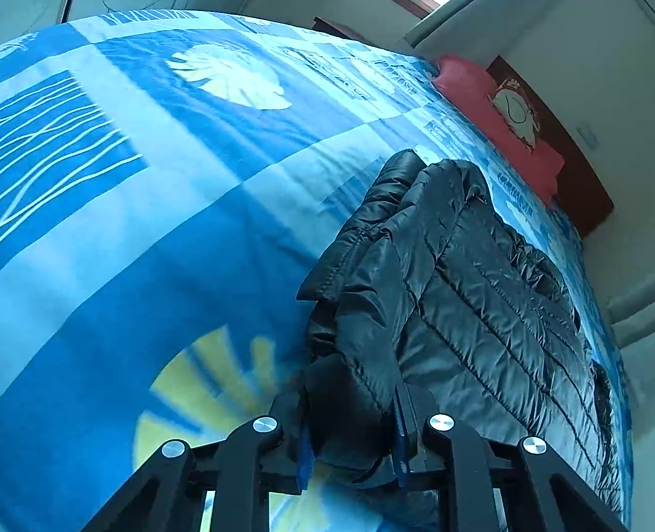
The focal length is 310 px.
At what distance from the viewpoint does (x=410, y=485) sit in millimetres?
58

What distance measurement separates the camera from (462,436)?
0.062 m

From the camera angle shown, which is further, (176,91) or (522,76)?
(522,76)

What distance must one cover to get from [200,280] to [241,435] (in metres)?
0.091

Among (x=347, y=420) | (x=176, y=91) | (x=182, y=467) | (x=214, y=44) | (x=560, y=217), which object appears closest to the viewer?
(x=182, y=467)

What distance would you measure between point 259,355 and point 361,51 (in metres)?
0.875

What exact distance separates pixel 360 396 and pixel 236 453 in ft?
0.134

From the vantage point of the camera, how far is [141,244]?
132 millimetres

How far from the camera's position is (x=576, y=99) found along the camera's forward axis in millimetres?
1131

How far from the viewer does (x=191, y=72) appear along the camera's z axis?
8.74 inches

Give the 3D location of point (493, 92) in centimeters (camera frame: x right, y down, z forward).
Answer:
(75.0, -83.8, 112.2)

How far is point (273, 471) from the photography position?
5.9cm

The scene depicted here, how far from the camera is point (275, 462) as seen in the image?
0.062m

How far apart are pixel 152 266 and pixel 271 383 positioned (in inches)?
3.10

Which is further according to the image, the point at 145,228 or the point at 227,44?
the point at 227,44

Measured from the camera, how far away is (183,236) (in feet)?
0.486

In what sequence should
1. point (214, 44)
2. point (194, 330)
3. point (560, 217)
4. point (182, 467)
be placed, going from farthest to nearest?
point (560, 217), point (214, 44), point (194, 330), point (182, 467)

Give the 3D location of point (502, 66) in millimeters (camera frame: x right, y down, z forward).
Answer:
(920, -1128, 1218)

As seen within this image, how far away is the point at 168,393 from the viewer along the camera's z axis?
10.5cm

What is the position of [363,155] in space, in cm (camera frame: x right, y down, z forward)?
(3.5, -11.4, 29.8)

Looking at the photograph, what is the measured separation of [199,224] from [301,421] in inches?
4.74

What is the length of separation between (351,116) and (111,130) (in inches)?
10.75
